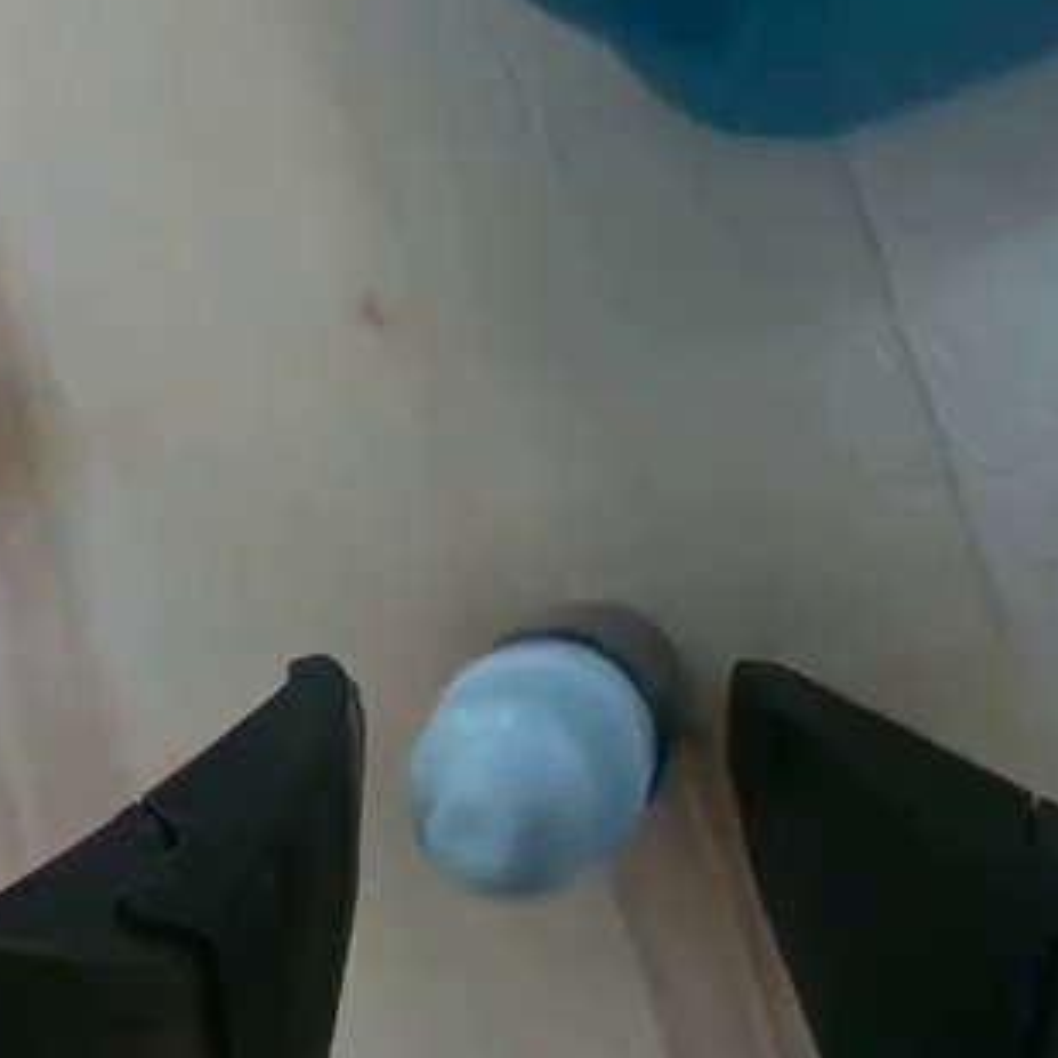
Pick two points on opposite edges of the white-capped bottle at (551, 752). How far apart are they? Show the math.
Physical size ≈ 1.8 cm
Edges: (444, 698), (649, 801)
Size in pixels = √((649 - 444)² + (801 - 698)²) = 229 px
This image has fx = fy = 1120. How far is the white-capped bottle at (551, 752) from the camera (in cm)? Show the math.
Depth = focal length × physical size / size in pixels = 1120 × 1.8 / 229 = 8.8 cm
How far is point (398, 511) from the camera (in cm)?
12.3
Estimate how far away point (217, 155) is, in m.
0.128
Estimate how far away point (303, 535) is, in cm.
12.6
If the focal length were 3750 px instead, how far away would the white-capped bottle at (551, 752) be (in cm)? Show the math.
Depth = focal length × physical size / size in pixels = 3750 × 1.8 / 229 = 29.5 cm
